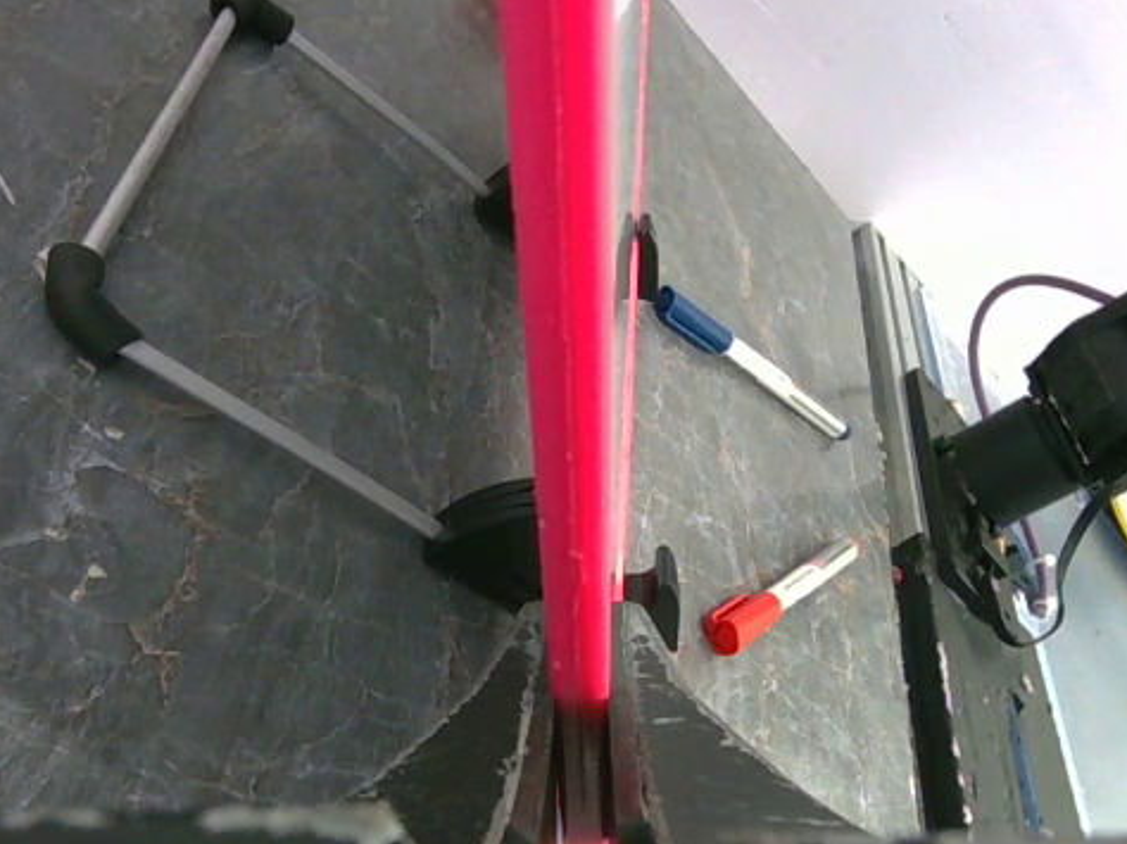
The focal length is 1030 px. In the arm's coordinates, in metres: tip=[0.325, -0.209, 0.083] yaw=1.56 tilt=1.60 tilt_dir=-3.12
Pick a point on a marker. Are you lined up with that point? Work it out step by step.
Marker: pixel (683, 317)
Where the gripper would land if lowered vertically: (294, 806)
Gap right in the image ≈ 0.126 m
Gap up in the image ≈ 0.255 m
Image right, in the arm's axes = (cos(yaw), sin(yaw)) = (cos(1.56), sin(1.56)) = (0.011, 1.000)
Image up, in the arm's axes = (-sin(yaw), cos(yaw)) = (-1.000, 0.011)
Move = gap right × image right + gap up × image up = 0.126 × (0.011, 1.000) + 0.255 × (-1.000, 0.011) = (-0.254, 0.129) m
Target = tip + move = (0.325, -0.209) + (-0.254, 0.129) = (0.071, -0.080) m
Distance to move = √((-0.254)² + 0.129²) = 0.285 m
Lined up (within 0.02 m)? 0.285 ≥ 0.02, so no
